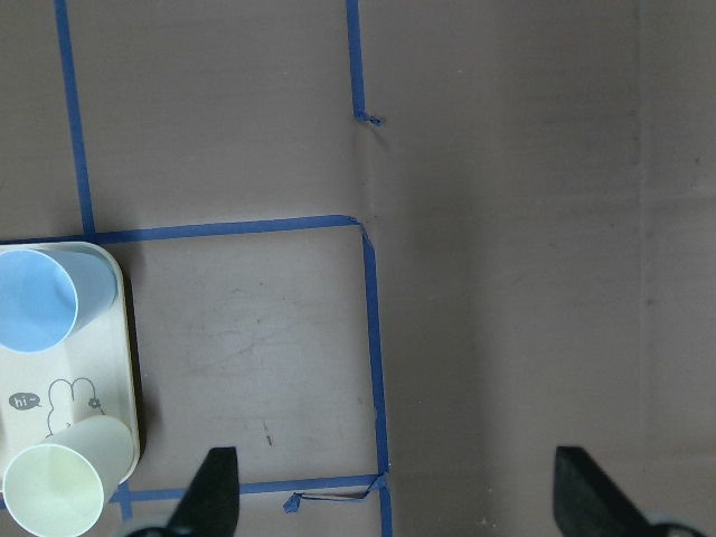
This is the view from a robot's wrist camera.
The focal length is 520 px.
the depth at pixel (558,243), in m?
Approx. 0.452 m.
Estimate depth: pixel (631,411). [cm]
Approx. 47.2 cm.
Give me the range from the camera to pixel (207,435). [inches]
Approx. 18.6 in.
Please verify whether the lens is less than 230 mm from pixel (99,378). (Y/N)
N.
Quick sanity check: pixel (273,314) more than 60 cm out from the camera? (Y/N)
N.
